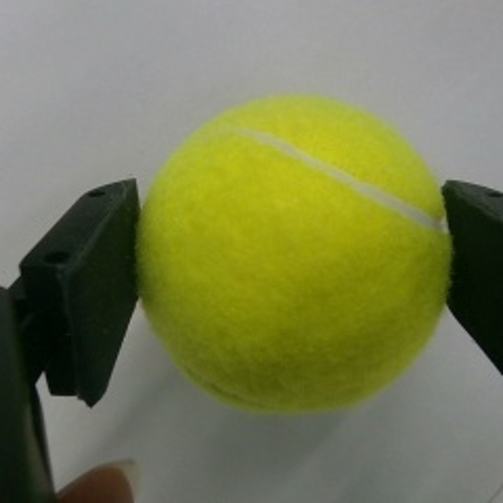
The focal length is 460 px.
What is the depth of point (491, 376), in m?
0.148
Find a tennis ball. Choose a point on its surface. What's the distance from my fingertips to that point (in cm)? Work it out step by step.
Where the fingertips would meet: at (280, 232), depth ≈ 10.8 cm
Tennis ball: at (294, 244), depth ≈ 6.6 cm
Ahead = object depth − fingertip depth = 6.6 − 10.8 = -4.2 cm
Right of the fingertips ≈ 0.0 cm
Down from the fingertips ≈ 0.4 cm
Straight-line distance = √(ahead² + right² + down²) = √((-4.2)² + 0.0² + 0.4²) = 4.2 cm
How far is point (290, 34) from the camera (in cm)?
17.0
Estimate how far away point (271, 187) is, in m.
0.067
